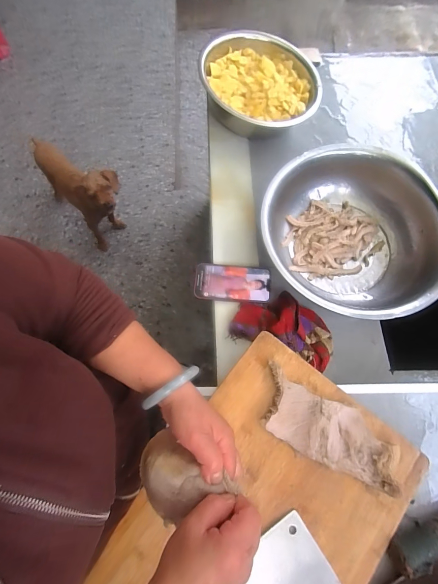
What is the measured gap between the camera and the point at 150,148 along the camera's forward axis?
153.8 cm

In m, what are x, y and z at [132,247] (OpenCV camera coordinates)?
(-0.404, -0.211, 1.375)

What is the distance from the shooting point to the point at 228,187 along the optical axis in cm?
65.6

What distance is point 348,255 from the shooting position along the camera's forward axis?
0.609m

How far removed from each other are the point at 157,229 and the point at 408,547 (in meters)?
1.320

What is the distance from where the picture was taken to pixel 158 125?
159.1 cm

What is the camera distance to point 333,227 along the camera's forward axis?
61.4cm

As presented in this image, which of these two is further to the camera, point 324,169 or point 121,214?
point 121,214

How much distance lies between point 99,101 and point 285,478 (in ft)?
6.398

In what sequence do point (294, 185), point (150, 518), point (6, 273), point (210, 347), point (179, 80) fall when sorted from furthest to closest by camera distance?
point (179, 80), point (210, 347), point (294, 185), point (150, 518), point (6, 273)

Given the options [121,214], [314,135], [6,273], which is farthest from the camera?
[121,214]

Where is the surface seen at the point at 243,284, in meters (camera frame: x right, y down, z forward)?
(0.049, -0.015, 0.577)

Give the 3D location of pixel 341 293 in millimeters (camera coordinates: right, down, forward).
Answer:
(246, 3, 591)

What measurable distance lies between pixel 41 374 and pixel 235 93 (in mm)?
696

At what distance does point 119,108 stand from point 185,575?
6.281 feet

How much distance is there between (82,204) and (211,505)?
1.033 m

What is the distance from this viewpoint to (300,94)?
26.40 inches

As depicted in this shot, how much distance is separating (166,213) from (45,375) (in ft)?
4.241

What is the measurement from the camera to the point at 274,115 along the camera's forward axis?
2.117 ft

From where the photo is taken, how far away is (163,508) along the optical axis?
310 millimetres

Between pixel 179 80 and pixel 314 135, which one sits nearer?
pixel 314 135

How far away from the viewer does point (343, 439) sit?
0.428 meters
